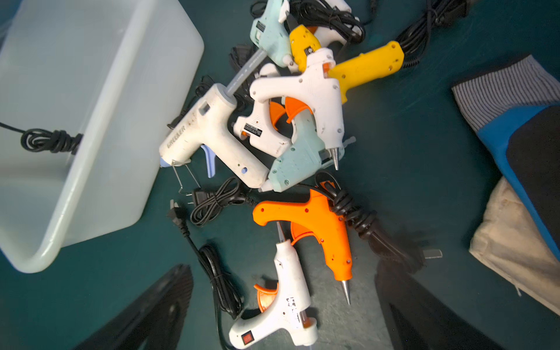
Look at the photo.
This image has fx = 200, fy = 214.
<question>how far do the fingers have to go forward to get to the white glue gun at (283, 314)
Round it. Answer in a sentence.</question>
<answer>Ignoring sideways offset, the white glue gun at (283, 314) is ahead of the fingertips along the gripper's axis by 0.07 metres.</answer>
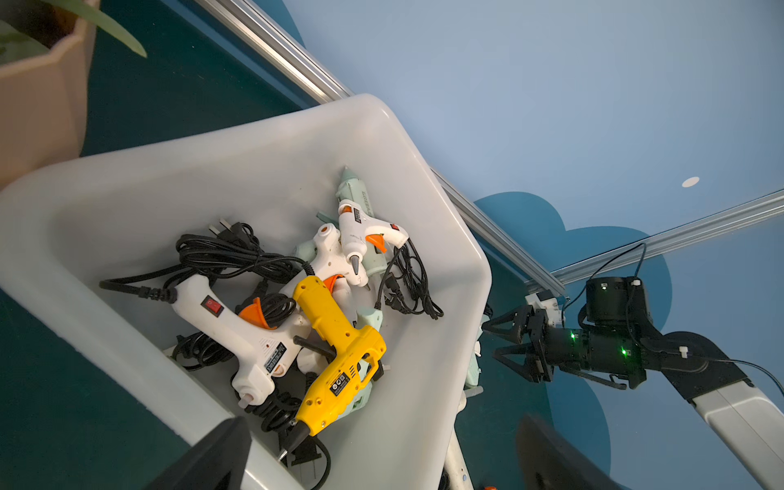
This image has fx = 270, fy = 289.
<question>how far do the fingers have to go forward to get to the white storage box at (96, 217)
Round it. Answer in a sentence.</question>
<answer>Ignoring sideways offset, the white storage box is ahead of the fingertips along the gripper's axis by 0.09 metres.</answer>
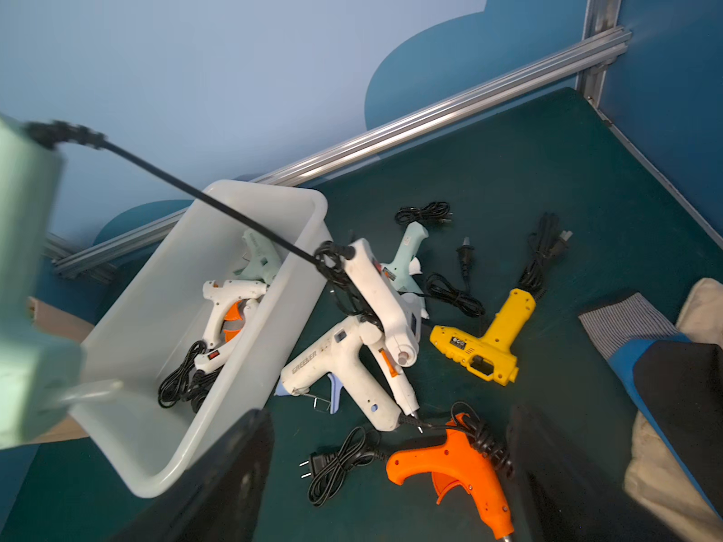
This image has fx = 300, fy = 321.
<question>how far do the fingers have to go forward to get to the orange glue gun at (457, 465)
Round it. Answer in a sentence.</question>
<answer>Ignoring sideways offset, the orange glue gun at (457, 465) is ahead of the fingertips along the gripper's axis by 0.14 metres.</answer>
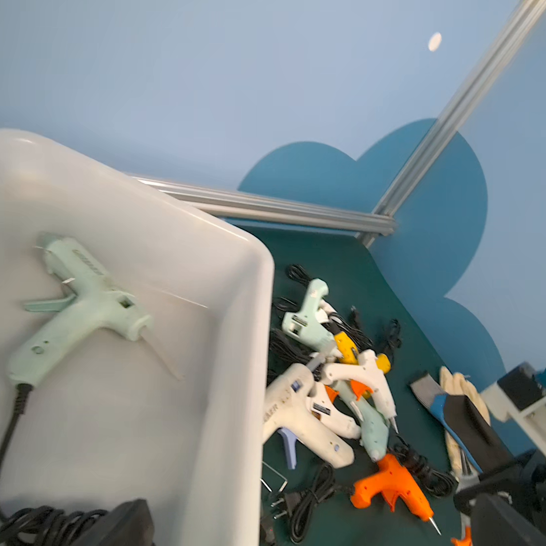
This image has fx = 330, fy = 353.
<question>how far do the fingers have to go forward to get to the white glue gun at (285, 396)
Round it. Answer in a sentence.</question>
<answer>Ignoring sideways offset, the white glue gun at (285, 396) is ahead of the fingertips along the gripper's axis by 0.25 metres.</answer>
